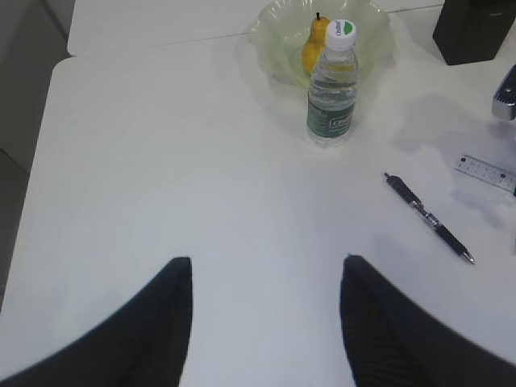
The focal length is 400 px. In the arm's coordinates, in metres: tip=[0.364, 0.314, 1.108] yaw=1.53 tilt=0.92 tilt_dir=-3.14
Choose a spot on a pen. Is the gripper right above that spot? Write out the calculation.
Pen: at (395, 181)
Where the gripper would land: (278, 384)
Gap right in the picture ≈ 0.154 m
Gap up in the picture ≈ 0.230 m
Picture right, in the arm's axes = (cos(yaw), sin(yaw)) = (cos(1.53), sin(1.53)) = (0.041, 0.999)
Picture up, in the arm's axes = (-sin(yaw), cos(yaw)) = (-0.999, 0.041)
Move = gap right × picture right + gap up × picture up = 0.154 × (0.041, 0.999) + 0.230 × (-0.999, 0.041) = (-0.223, 0.163) m
Target = tip + move = (0.364, 0.314) + (-0.223, 0.163) = (0.141, 0.477) m
Distance to move = √((-0.223)² + 0.163²) = 0.276 m
Lined up (within 0.02 m)? 0.276 ≥ 0.02, so no
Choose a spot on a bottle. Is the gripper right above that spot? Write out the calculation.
Bottle: at (335, 74)
Where the gripper would land: (278, 384)
Gap right in the picture ≈ 0.071 m
Gap up in the picture ≈ 0.301 m
Picture right, in the arm's axes = (cos(yaw), sin(yaw)) = (cos(1.53), sin(1.53)) = (0.041, 0.999)
Picture up, in the arm's axes = (-sin(yaw), cos(yaw)) = (-0.999, 0.041)
Move = gap right × picture right + gap up × picture up = 0.071 × (0.041, 0.999) + 0.301 × (-0.999, 0.041) = (-0.298, 0.083) m
Target = tip + move = (0.364, 0.314) + (-0.298, 0.083) = (0.066, 0.397) m
Distance to move = √((-0.298)² + 0.083²) = 0.309 m
Lined up (within 0.02 m)? 0.309 ≥ 0.02, so no
